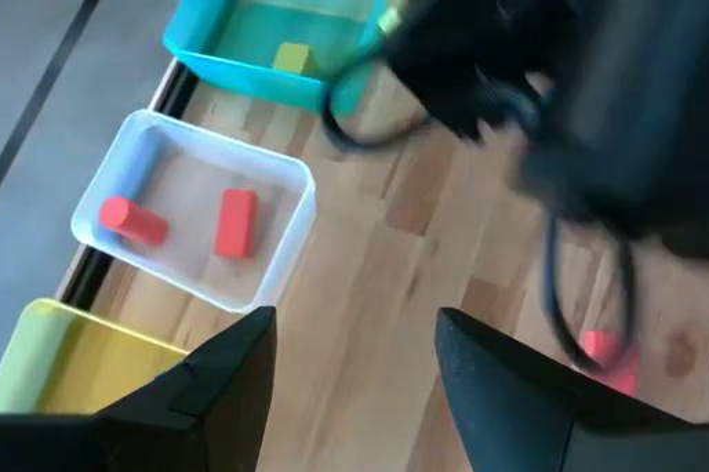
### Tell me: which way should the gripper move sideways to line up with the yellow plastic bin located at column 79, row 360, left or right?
Left.

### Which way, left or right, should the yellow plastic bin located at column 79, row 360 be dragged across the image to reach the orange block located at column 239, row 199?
Right.

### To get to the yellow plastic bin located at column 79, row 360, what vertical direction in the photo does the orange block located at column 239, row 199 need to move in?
Down.

